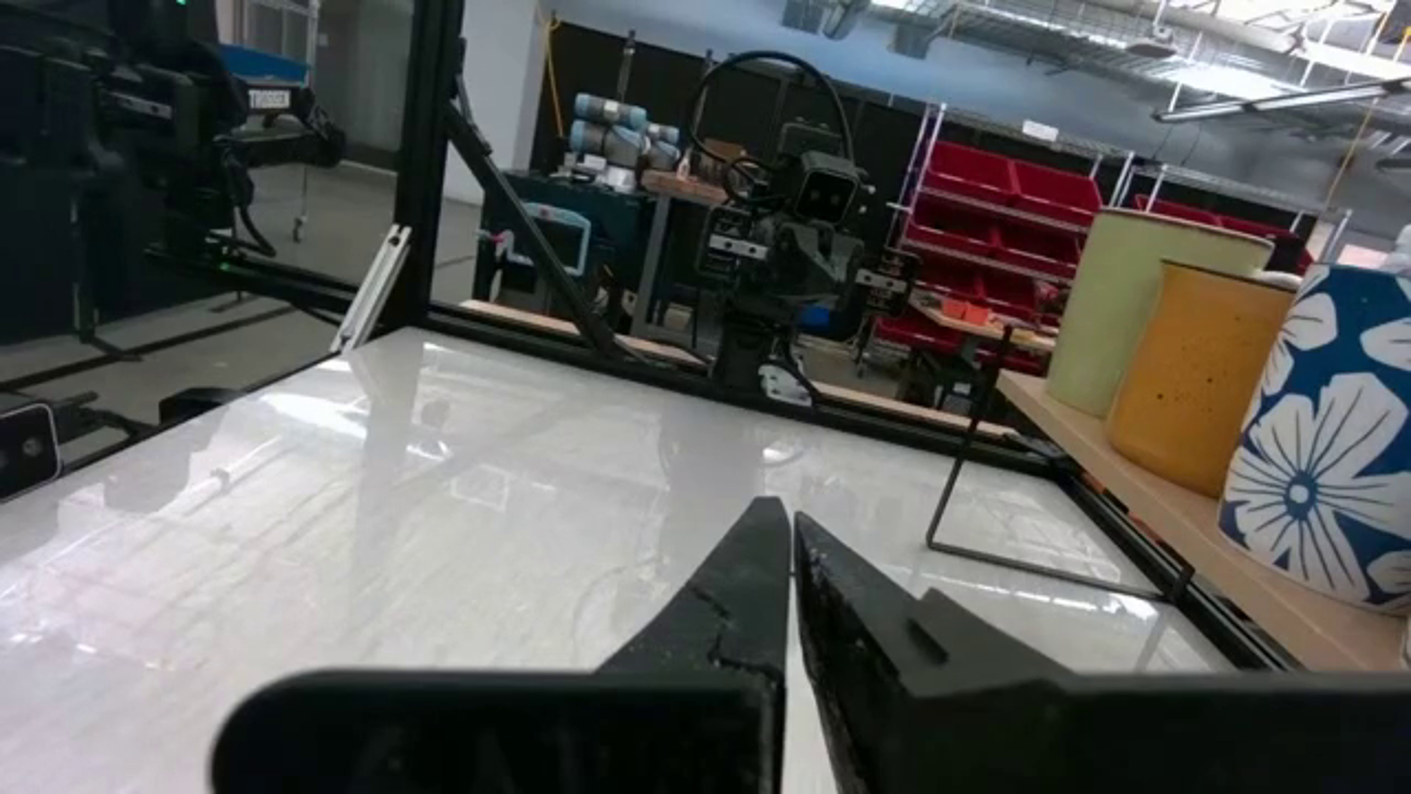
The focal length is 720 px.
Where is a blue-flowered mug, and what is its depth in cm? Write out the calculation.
Position in the image: (1315, 506)
Edges: (1315, 267), (1315, 587)
Size in the image = 587 - 267 = 320 px
Real size ≈ 10.9 cm
Distance from the camera = focal length * real size / size in the image = 720 * 10.9 / 320 = 24.5 cm
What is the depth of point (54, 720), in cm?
25.1
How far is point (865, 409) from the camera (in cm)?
80.3
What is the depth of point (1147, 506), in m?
0.306
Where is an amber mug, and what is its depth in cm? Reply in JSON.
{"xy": [1218, 318], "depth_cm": 30.7}
